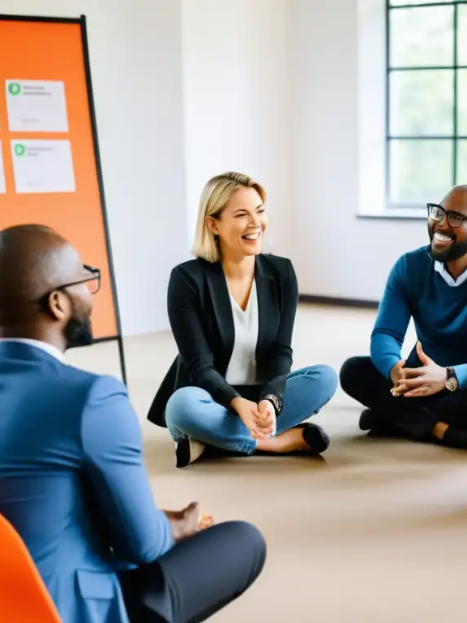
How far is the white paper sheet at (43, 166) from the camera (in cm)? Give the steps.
Endpoints: (12, 166), (73, 166)
Physical span ≈ 30.2 cm
Span in pixels = 73 - 12 = 61 px
Focal length ≈ 1080 px
Depth = focal length · physical span / span in pixels = 1080 · 30.2 / 61 = 534.7 cm
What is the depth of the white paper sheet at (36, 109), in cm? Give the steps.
Endpoints: (6, 106), (66, 106)
Physical span ≈ 29.5 cm
Span in pixels = 66 - 6 = 60 px
Depth = focal length · physical span / span in pixels = 1080 · 29.5 / 60 = 531.0 cm
